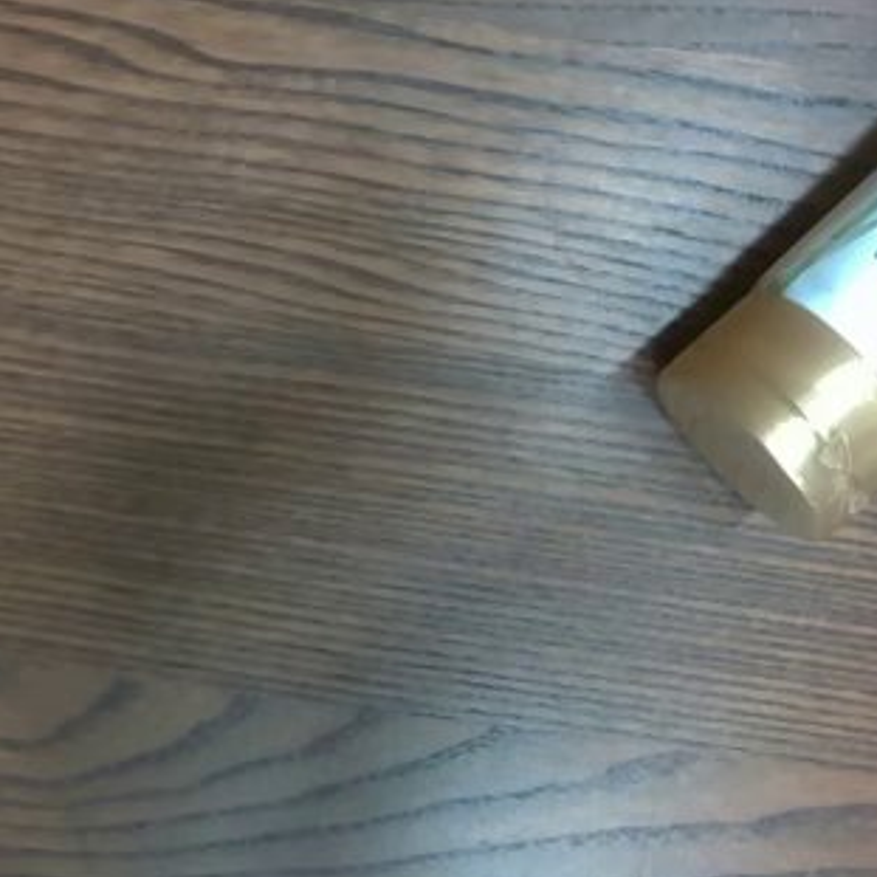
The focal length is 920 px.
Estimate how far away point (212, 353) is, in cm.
21.8
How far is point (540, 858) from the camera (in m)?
0.238
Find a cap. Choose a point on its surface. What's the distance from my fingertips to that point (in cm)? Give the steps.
Where the fingertips would meet: pixel (421, 783), depth ≈ 9.5 cm
Cap: pixel (785, 410), depth ≈ 17.1 cm
Forward = object depth - fingertip depth = 17.1 - 9.5 = 7.6 cm
Right of the fingertips ≈ 6.7 cm
Down from the fingertips ≈ -4.3 cm
Distance = √(forward² + right² + down²) = √(7.6² + 6.7² + (-4.3)²) = 11.0 cm
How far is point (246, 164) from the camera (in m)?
0.211
